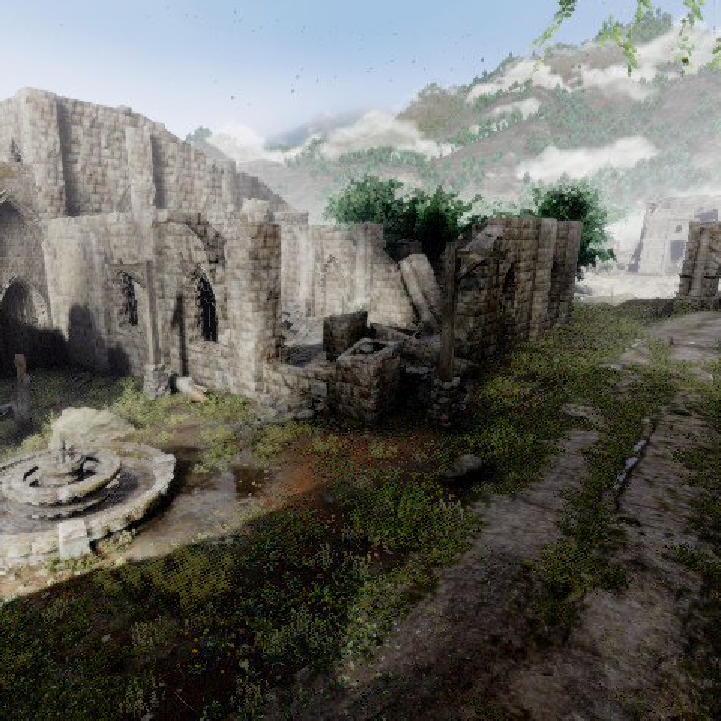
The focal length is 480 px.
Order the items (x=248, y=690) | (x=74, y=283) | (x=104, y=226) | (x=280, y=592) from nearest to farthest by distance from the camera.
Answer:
(x=248, y=690) → (x=280, y=592) → (x=104, y=226) → (x=74, y=283)

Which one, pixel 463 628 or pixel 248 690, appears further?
pixel 463 628

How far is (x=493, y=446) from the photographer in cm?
1220

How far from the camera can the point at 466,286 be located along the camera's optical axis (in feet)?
61.2

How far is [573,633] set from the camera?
639cm

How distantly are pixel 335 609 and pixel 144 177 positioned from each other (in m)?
27.3

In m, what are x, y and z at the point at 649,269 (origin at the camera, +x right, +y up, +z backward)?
(40.82, 12.91, -71.53)

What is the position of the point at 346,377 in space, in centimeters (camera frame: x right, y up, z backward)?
(-44, -49, -1352)

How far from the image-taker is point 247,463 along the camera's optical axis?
432 inches

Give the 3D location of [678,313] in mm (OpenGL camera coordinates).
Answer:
(20761, 3107, -33224)

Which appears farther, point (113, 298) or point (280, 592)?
point (113, 298)

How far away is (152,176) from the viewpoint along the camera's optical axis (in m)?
27.2

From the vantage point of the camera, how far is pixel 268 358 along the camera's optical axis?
16080 mm

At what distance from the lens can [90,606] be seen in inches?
260

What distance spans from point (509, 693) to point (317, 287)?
28.6 meters

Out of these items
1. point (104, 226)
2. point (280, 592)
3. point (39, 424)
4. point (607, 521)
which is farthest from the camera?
point (104, 226)

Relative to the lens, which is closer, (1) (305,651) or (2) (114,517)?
(1) (305,651)

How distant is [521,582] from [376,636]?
8.04 feet

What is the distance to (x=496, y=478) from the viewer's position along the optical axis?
10.5 m

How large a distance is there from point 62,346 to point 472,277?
834 inches

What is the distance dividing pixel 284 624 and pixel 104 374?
1827cm

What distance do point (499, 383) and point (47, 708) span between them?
14031mm

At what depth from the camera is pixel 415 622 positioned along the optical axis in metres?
6.44
